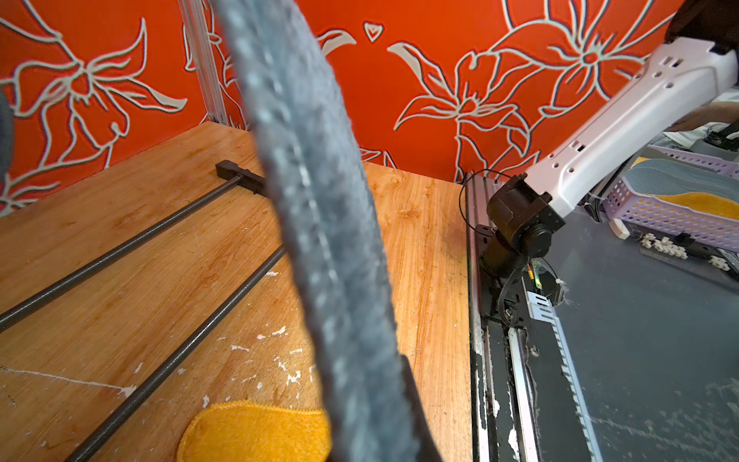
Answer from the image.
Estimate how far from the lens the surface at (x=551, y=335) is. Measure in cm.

Close to 35.9 cm.

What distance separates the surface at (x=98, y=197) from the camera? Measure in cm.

44.5 cm or so.

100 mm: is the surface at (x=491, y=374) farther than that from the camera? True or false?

true

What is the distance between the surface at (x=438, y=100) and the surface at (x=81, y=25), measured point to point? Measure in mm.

Roughly 677 mm in a straight line.

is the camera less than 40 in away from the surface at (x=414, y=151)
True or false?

true

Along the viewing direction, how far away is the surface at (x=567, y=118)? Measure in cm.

Maybe 55.5 cm.

